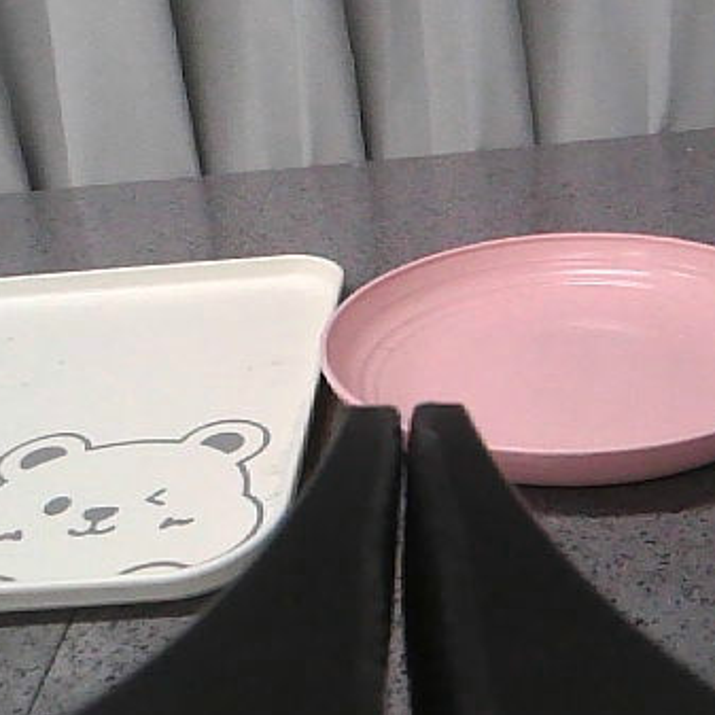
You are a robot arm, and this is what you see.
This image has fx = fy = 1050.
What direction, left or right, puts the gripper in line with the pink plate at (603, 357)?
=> Right.
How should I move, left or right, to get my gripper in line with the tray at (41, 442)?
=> Left.
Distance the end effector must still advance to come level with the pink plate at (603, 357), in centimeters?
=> 28.3 cm.
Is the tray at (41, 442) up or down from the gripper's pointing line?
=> Down.
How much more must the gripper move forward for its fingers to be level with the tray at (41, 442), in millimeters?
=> 258 mm.
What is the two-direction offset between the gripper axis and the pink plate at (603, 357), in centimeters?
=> 8.4 cm to the right and 13.9 cm down.
